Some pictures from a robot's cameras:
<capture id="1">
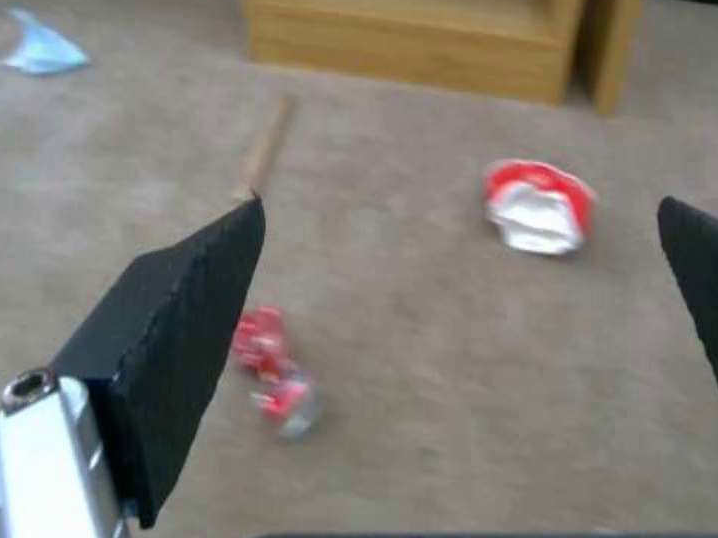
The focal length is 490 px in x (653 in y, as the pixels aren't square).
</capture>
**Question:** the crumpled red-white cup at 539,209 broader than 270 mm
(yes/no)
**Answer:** No

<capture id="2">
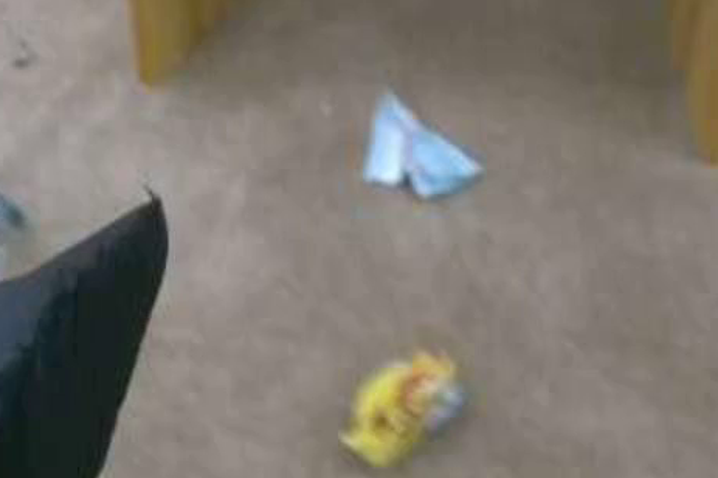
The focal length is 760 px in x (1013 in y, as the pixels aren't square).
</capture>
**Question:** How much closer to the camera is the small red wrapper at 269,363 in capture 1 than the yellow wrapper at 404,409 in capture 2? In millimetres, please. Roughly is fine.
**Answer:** 87 mm

